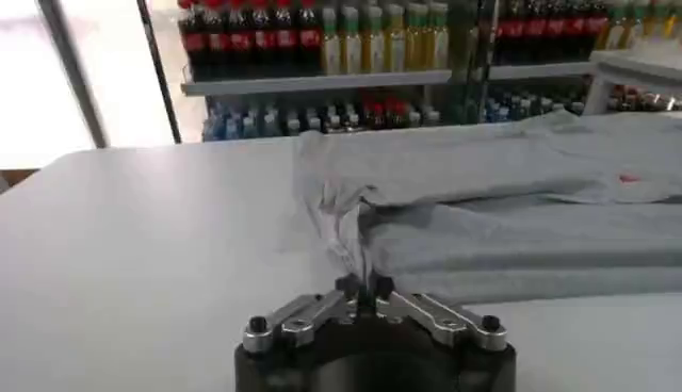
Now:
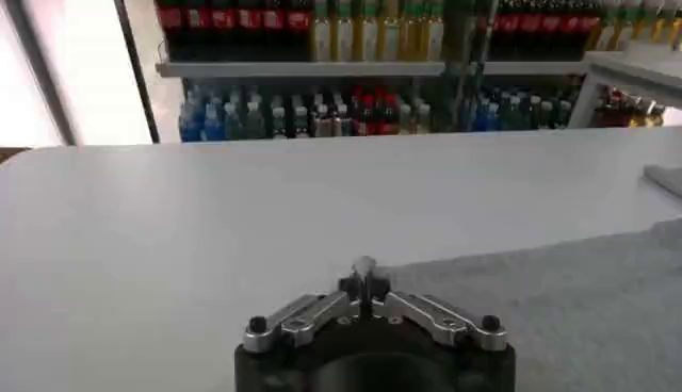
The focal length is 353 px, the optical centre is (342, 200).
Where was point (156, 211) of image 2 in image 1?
[173, 193]
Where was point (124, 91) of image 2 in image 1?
[154, 112]
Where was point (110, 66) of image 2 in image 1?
[141, 90]
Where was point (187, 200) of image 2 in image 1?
[198, 185]
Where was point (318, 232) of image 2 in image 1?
[306, 205]
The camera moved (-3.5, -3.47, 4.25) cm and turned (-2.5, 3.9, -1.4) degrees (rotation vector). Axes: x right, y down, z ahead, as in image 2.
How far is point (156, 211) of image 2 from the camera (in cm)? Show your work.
In image 1: (173, 193)
Lens distortion: small
With the camera's turn undone = (173, 193) rotated by (2.5, -3.9, 1.4) degrees = (142, 172)
Shift in y = 172 − 211 = -39 px
Pixels from centre = 172 − 200 = -28 px
Depth = (focal length × move down − pixels from centre × move ahead) ÷ shift = (353 × (-3.47) − (-28) × 4.25) ÷ (-39) = (-1224.91 − (-119)) ÷ (-39) = -1105.91 ÷ (-39) = 28.4 cm
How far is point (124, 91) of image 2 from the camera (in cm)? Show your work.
In image 1: (154, 112)
Lens distortion: small
With the camera's turn undone = (154, 112) rotated by (2.5, -3.9, 1.4) degrees = (122, 86)
Shift in y = 86 − 91 = -5 px, too small to triangulate
Depth ≈ 166.0 cm
